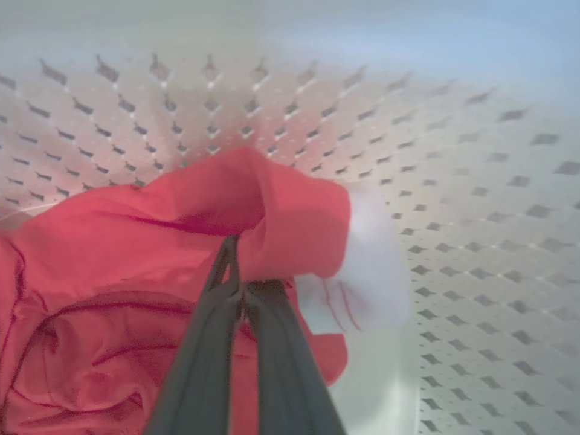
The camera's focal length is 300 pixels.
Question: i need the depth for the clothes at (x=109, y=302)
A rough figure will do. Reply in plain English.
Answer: 144 mm.

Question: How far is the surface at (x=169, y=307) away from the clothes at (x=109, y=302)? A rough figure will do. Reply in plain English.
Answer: Looks like 31 mm.

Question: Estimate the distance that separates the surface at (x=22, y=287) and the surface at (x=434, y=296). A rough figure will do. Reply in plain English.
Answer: Roughly 201 mm.

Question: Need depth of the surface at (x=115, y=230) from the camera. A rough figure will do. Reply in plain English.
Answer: 134 mm, roughly.

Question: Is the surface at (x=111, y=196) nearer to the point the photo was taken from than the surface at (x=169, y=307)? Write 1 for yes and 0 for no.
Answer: 1

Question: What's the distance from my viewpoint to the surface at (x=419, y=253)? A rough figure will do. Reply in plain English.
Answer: I'd say 137 mm.

